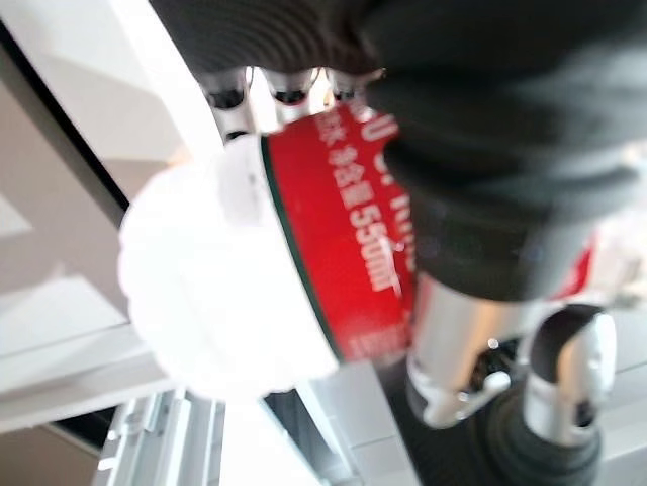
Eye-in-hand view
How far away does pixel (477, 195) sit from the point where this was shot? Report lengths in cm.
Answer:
4.9 cm
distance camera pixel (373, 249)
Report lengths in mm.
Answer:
65 mm
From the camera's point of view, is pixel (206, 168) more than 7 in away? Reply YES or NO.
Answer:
NO
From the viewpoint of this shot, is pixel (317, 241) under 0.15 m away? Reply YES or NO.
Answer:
YES
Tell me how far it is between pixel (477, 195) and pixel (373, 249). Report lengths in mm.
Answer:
22 mm
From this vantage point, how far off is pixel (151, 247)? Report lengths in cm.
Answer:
7.5 cm
